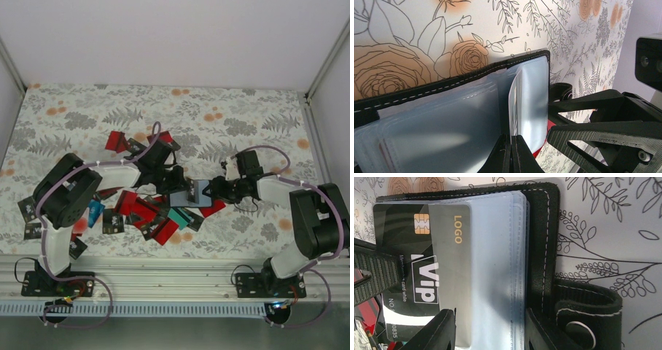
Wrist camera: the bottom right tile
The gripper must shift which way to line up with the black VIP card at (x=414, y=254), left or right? It's left for the black VIP card at (x=414, y=254).
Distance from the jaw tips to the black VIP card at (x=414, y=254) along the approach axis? Estimated 3.0 centimeters.
